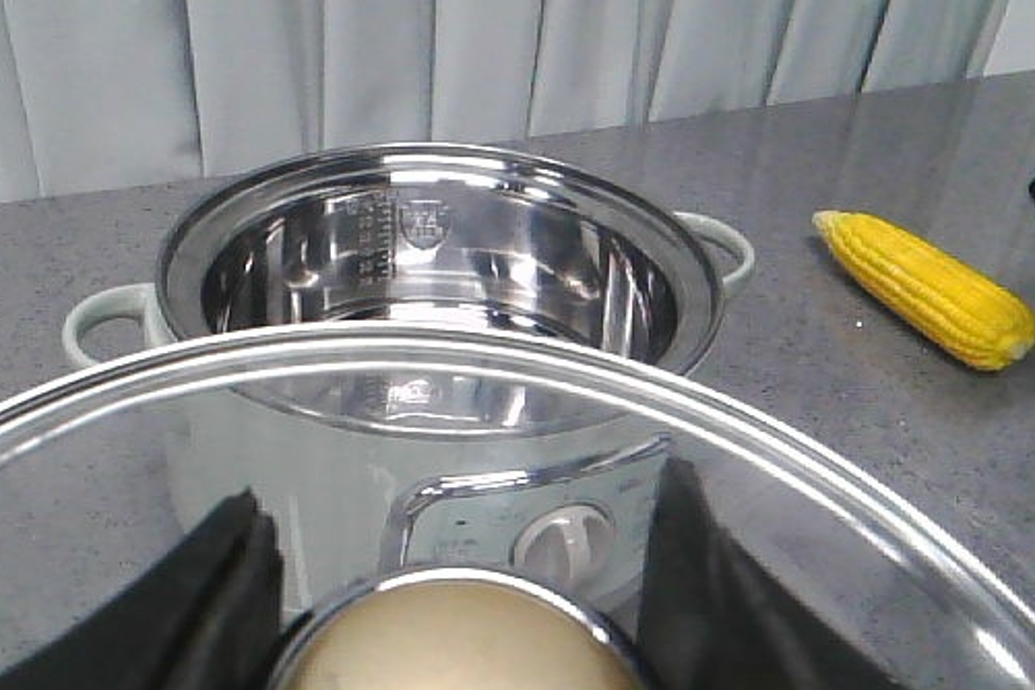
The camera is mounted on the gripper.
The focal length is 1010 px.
<question>To pick up the yellow corn at (951, 302), how wide is it across? Say it as you would aloud.</question>
<answer>Five centimetres.</answer>
<question>How far back from the lens is the yellow corn at (951, 302)? Say it as you would aloud.</question>
<answer>Sixty-two centimetres.</answer>
